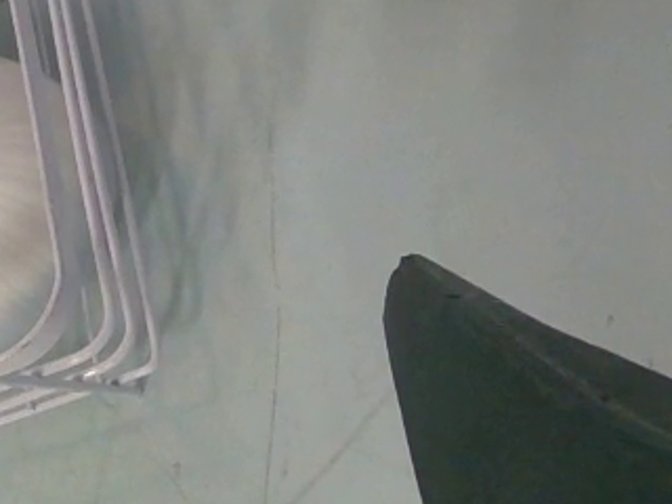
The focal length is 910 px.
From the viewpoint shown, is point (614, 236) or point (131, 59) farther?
point (131, 59)

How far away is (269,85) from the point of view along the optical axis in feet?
1.20

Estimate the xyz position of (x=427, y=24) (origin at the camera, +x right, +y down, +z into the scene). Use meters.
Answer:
(0.034, -0.087, 0.354)

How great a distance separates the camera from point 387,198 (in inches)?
13.22

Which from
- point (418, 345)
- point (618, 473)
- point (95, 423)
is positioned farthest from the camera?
point (95, 423)

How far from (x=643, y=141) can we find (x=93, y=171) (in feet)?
0.60

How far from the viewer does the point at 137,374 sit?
0.33 metres

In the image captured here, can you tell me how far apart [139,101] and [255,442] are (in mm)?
153

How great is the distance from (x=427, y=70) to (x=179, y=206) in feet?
0.35

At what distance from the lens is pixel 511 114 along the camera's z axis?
13.14 inches

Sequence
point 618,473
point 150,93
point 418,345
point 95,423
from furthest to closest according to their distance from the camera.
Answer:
point 150,93, point 95,423, point 418,345, point 618,473

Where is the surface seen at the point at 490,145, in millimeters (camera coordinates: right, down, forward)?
(52, -38, 332)

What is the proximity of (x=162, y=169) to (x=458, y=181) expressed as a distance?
0.383ft

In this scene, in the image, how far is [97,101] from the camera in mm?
384

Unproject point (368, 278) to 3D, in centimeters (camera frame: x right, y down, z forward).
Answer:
(1.0, 0.9, 32.8)

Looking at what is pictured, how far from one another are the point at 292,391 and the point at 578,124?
0.13 meters

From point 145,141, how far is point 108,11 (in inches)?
2.97

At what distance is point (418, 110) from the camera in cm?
34.3

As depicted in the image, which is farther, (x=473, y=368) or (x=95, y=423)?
(x=95, y=423)

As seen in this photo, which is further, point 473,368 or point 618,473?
point 473,368

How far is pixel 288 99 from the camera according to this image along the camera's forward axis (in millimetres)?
360

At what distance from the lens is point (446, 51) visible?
0.35 meters

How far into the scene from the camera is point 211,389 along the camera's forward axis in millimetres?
329
